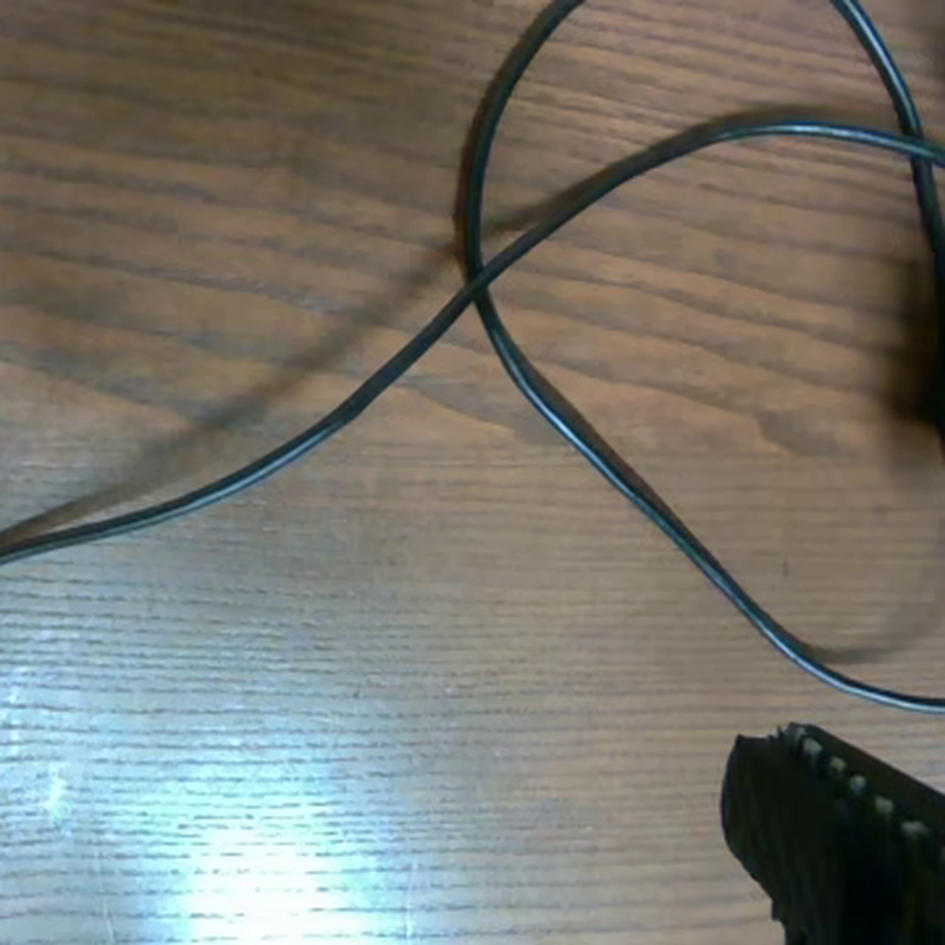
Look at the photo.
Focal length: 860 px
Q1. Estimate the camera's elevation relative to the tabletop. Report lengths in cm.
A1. 22.7cm

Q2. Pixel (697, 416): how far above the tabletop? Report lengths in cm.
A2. 0.0cm

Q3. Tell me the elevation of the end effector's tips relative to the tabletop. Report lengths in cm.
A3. 13.8cm

